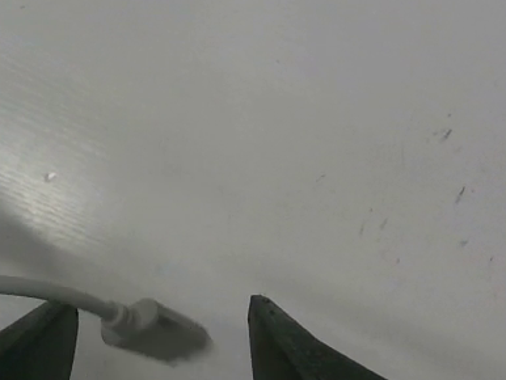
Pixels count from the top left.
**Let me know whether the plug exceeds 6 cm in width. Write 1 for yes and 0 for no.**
0

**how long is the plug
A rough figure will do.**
5 cm

